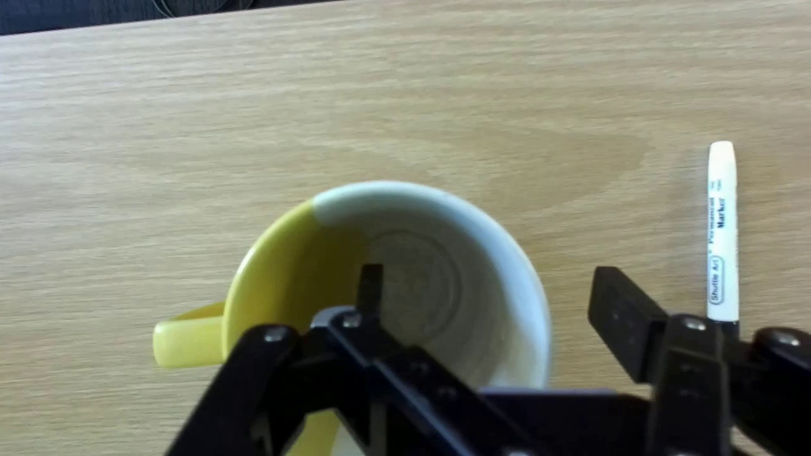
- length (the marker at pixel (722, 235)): 3.4 in
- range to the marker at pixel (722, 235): 8.7 in
